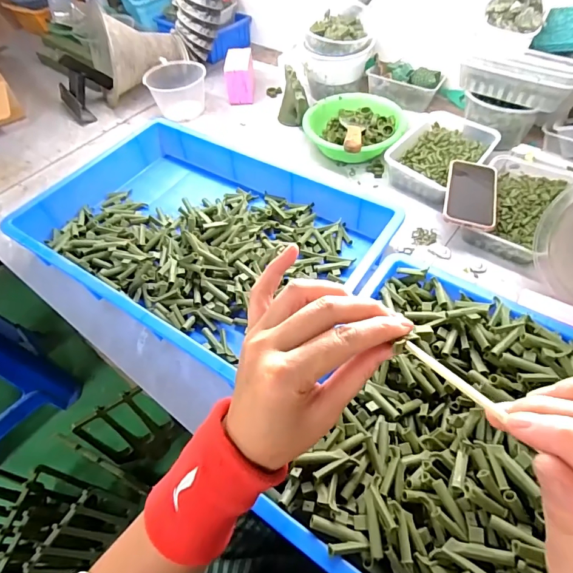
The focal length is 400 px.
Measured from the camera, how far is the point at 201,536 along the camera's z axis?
0.258 m

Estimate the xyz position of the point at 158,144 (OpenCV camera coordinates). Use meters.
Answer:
(-0.267, -0.296, 0.829)

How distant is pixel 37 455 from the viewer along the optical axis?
122.5cm

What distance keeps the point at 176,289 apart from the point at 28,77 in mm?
981

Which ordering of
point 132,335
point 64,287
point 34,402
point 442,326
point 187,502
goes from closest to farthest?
point 187,502
point 442,326
point 132,335
point 64,287
point 34,402

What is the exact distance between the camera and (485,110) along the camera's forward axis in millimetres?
796

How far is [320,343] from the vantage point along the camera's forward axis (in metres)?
0.226

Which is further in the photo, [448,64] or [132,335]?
[448,64]

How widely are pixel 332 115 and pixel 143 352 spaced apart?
638 millimetres

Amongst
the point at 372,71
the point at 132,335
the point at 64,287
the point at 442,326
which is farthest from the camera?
the point at 372,71

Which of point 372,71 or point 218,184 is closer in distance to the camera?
point 218,184

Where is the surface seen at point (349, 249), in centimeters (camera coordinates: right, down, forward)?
(10.8, -6.2, 67.2)

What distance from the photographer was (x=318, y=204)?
709mm

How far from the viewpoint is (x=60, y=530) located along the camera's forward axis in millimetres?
804

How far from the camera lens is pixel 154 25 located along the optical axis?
117.5 centimetres

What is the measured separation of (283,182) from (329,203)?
0.098m

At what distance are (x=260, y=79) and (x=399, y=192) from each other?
1.734 ft

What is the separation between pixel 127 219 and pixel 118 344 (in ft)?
0.795

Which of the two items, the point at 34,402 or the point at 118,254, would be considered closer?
the point at 118,254

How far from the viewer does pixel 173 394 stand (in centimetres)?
54.5

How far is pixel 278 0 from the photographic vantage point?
3.694ft

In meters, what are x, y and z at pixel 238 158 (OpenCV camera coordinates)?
(-0.091, -0.243, 0.755)

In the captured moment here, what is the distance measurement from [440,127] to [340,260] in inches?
16.51
